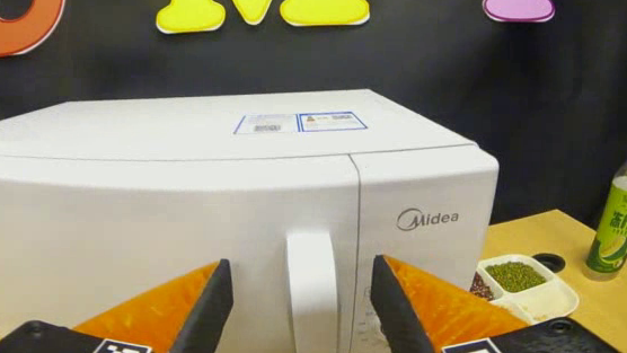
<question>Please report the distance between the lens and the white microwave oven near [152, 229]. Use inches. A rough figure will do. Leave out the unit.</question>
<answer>6</answer>
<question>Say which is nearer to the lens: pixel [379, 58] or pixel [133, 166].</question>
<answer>pixel [133, 166]</answer>
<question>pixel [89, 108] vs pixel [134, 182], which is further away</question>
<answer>pixel [89, 108]</answer>
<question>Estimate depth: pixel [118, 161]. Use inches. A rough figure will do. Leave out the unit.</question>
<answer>6</answer>
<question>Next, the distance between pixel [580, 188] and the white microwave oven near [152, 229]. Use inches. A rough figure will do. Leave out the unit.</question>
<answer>33</answer>
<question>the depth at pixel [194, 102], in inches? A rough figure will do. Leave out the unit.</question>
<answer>14</answer>
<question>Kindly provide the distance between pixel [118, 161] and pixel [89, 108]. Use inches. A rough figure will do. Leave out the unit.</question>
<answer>9</answer>
